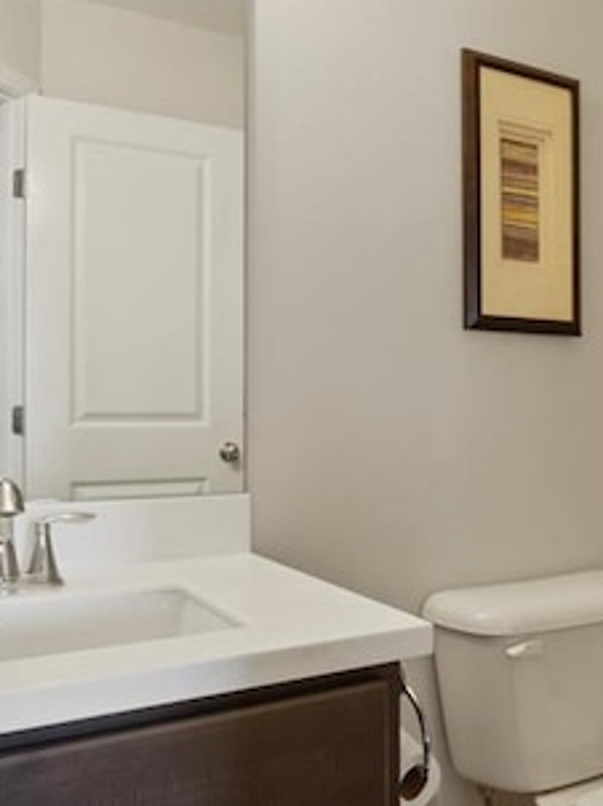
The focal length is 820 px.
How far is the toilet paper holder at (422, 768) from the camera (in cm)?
123.3
